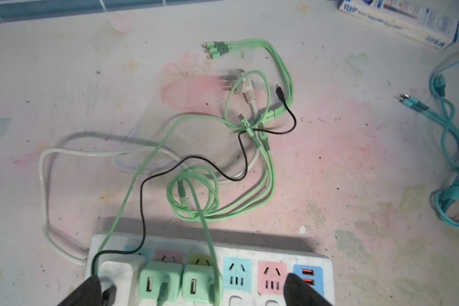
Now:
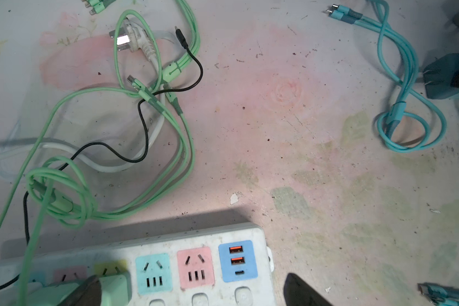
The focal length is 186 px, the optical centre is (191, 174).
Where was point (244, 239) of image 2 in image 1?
[315, 265]
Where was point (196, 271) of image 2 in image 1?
[272, 281]
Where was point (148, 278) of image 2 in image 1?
[231, 277]
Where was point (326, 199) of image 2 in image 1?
[382, 251]
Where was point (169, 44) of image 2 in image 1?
[266, 94]
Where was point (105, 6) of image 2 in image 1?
[220, 55]
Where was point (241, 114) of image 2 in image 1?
[317, 162]
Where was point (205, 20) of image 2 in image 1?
[296, 82]
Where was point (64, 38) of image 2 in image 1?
[183, 71]
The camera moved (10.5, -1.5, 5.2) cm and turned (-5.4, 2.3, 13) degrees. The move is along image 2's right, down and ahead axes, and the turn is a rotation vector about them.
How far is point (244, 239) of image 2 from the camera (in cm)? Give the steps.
Match in image 1: (315, 265)
Lens distortion: small, but non-square pixels can throw off triangulation
Depth: about 18.4 cm
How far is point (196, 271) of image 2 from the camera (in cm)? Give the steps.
Match in image 1: (272, 281)
Lens distortion: small, but non-square pixels can throw off triangulation
Depth: about 18.3 cm
